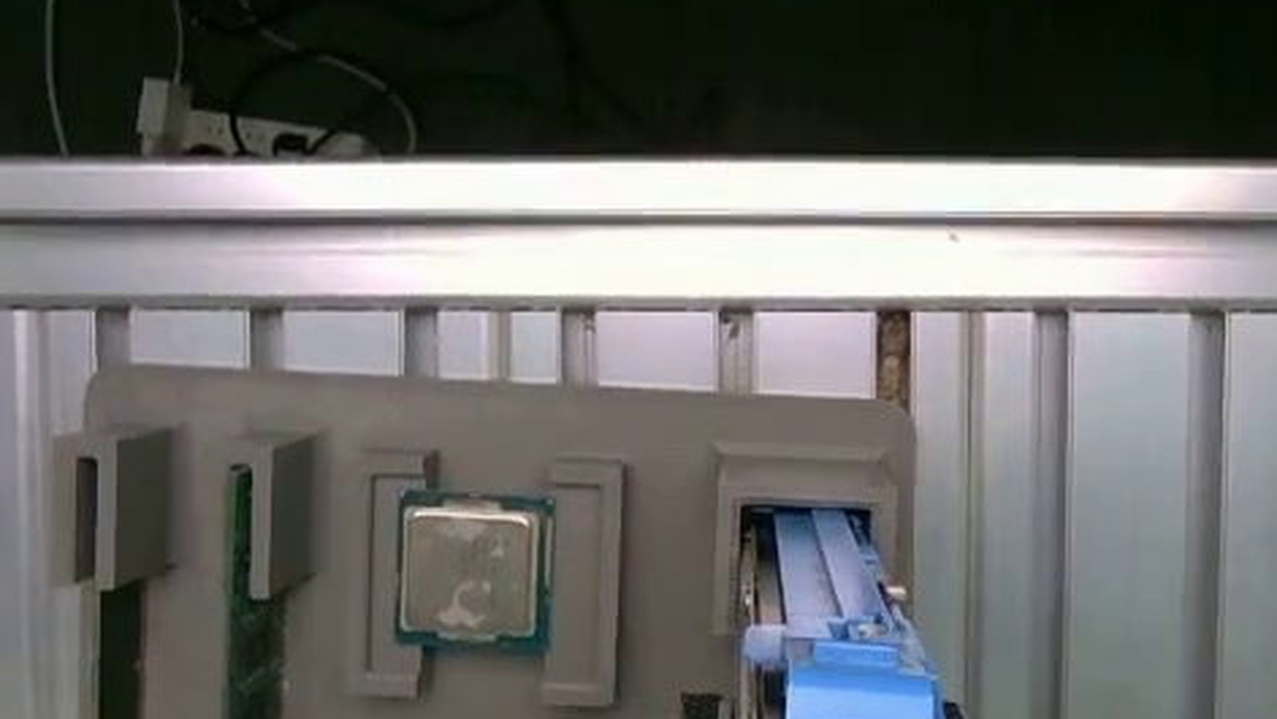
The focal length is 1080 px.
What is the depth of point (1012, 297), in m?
0.274
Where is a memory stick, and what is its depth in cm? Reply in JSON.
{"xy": [245, 693], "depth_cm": 25.2}
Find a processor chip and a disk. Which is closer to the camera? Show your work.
Processor chip: pixel (478, 571), depth ≈ 25.5 cm
Disk: pixel (828, 598), depth ≈ 17.1 cm
Compare the depths: 17.1 < 25.5
Answer: disk
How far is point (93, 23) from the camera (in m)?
1.107
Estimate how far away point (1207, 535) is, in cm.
27.6
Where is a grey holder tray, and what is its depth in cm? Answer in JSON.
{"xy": [641, 435], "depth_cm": 26.8}
